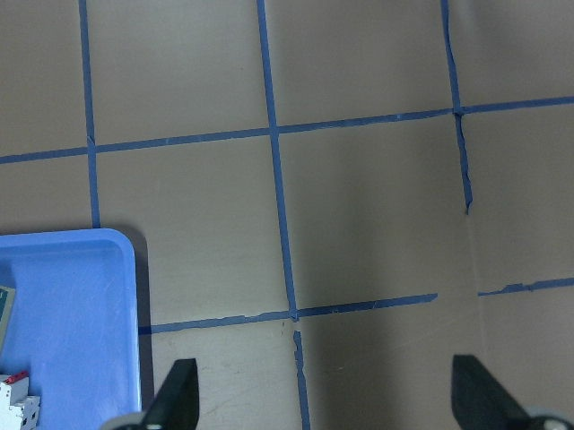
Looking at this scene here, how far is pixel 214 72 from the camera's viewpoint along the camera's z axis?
0.554m

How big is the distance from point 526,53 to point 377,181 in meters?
0.269

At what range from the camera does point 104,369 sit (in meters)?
0.522

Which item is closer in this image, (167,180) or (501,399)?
(501,399)

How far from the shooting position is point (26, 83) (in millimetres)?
552

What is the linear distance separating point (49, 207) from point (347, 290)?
0.401 meters

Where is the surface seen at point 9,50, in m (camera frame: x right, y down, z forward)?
(-0.376, -0.223, 0.555)

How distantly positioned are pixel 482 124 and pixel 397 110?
0.114 m

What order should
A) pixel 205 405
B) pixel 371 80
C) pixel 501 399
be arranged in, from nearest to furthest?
1. pixel 501 399
2. pixel 205 405
3. pixel 371 80

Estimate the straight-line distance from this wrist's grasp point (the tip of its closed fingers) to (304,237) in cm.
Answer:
38.0

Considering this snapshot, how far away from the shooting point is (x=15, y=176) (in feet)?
1.779

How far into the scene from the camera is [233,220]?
540mm

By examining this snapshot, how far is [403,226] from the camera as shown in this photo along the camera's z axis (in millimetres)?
541

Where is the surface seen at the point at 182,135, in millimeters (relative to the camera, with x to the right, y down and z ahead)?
(-141, -107, 548)

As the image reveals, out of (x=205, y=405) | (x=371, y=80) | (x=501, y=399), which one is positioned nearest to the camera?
(x=501, y=399)

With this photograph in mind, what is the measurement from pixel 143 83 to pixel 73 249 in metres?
0.235

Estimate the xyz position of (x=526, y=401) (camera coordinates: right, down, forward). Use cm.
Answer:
(30.0, 23.5, 52.5)

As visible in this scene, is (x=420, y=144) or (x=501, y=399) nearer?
(x=501, y=399)

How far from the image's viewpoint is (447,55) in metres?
0.558

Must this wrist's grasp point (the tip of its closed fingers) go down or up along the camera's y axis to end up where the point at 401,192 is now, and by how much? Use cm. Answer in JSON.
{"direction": "up", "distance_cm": 9.0}

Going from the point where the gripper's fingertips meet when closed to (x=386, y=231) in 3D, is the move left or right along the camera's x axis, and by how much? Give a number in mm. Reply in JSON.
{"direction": "right", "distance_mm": 113}

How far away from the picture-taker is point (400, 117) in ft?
1.809

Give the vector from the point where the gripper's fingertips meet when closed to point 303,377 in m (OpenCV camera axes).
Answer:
(0.005, 0.146, 0.365)

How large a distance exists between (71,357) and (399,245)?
44.1 cm

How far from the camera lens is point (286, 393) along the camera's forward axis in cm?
52.4

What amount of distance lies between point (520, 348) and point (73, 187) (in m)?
0.613

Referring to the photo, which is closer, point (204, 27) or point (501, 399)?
point (501, 399)
